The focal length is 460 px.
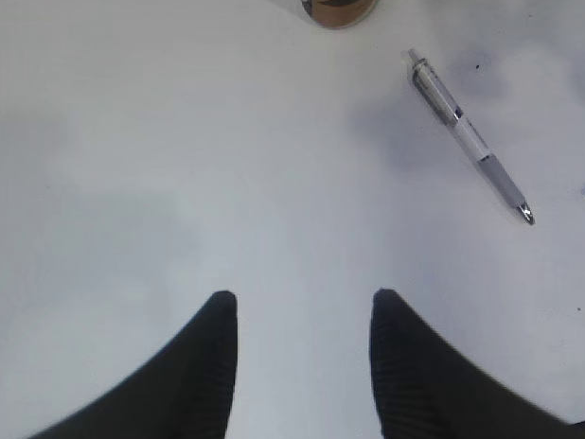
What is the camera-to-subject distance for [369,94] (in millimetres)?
340

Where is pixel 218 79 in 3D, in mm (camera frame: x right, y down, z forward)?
(-56, -106, 350)

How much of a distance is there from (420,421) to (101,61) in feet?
1.183

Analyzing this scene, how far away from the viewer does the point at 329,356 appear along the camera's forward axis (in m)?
0.327

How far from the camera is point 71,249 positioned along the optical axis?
1.142ft

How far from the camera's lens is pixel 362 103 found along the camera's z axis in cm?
34.0

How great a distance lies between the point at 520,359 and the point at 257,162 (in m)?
0.225

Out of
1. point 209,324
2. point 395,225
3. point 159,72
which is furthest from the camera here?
point 159,72

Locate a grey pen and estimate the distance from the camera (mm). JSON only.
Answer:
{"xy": [469, 135], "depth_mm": 323}

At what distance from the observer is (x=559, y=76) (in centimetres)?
33.0

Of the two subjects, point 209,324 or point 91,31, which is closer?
point 209,324

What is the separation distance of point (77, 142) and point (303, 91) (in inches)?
6.92

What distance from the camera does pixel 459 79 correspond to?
336 mm

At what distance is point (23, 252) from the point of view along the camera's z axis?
0.351m

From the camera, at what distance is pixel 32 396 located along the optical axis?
34.2 cm

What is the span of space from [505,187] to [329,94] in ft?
0.458

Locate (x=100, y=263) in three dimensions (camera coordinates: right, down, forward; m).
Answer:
(-0.140, 0.032, 0.346)

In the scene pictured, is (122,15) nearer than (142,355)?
No

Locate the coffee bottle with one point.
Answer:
(340, 2)
